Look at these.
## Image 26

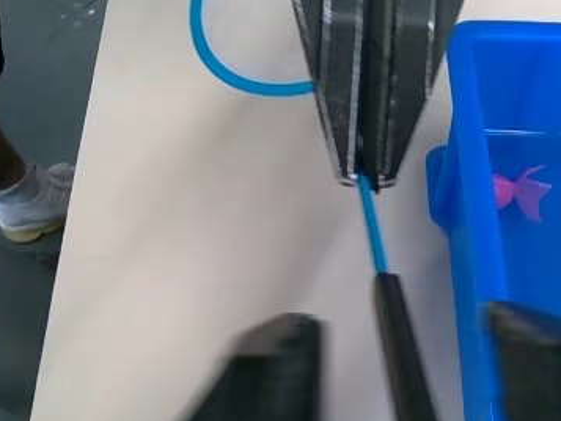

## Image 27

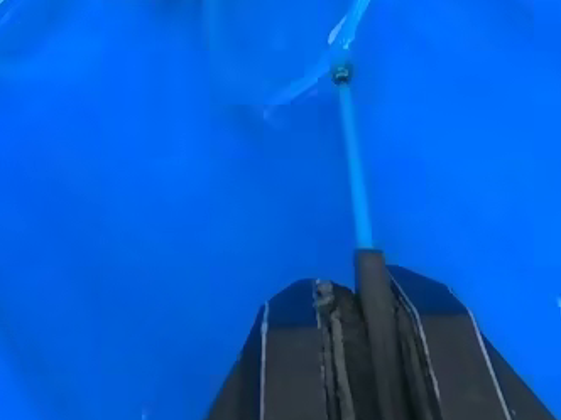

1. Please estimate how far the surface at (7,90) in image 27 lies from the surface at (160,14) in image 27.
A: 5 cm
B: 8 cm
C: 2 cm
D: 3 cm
A
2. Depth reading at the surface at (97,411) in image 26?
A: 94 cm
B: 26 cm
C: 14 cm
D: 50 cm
B
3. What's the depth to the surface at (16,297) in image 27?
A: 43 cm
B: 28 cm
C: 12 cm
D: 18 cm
D
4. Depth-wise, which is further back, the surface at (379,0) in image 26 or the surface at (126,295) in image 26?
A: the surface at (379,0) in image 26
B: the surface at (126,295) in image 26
B
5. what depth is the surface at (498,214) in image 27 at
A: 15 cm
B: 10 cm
A
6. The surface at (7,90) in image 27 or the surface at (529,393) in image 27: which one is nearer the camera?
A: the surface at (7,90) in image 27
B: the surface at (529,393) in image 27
B
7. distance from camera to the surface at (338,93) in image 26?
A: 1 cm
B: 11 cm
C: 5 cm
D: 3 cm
B
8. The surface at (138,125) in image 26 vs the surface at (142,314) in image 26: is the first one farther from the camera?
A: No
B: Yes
B
